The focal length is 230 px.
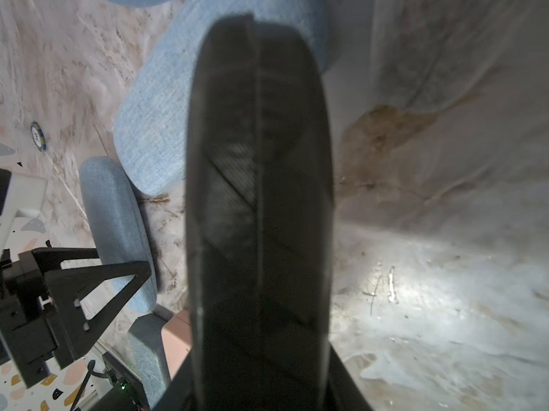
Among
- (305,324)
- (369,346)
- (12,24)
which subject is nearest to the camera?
(305,324)

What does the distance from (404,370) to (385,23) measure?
163 mm

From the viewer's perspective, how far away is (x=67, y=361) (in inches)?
6.41

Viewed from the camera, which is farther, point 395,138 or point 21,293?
point 21,293

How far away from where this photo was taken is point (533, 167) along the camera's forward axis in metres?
0.087

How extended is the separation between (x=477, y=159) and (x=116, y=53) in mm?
247

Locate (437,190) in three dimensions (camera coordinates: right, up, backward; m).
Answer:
(0.069, 0.006, -0.103)

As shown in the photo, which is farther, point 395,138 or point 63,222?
point 63,222

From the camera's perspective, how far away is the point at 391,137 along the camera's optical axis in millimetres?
106

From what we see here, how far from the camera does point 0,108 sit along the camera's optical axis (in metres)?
0.376

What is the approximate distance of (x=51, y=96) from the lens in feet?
0.863

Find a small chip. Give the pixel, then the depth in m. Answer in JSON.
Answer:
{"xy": [37, 136], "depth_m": 0.318}

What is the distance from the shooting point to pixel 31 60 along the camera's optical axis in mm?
265

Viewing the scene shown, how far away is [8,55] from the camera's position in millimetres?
295

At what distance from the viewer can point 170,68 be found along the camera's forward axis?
111mm

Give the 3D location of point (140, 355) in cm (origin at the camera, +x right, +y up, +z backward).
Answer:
(-15.3, -15.9, -25.6)

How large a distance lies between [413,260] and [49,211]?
549mm

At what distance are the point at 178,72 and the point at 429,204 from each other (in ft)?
0.425
